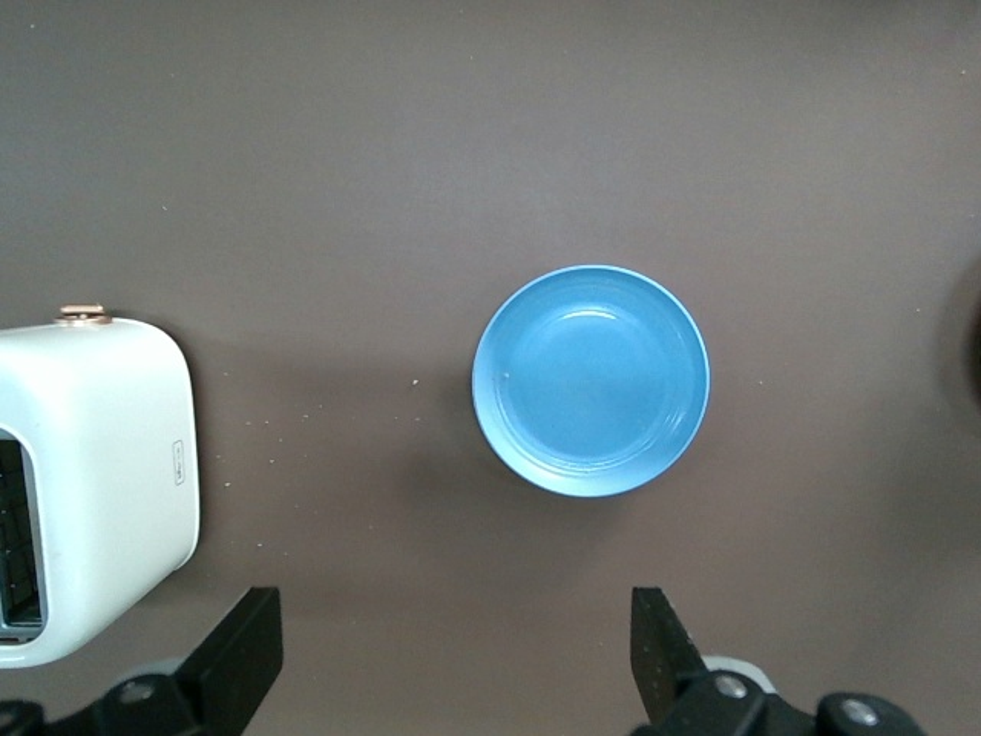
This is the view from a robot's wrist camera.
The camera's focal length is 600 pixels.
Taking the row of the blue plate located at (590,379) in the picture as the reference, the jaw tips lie below it.
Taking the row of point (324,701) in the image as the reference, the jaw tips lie above it.
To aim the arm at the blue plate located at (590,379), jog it 9.2 cm to the right and 2.7 cm up.
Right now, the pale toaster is 34.1 cm from the gripper tips.
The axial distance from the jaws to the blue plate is 35.5 cm.
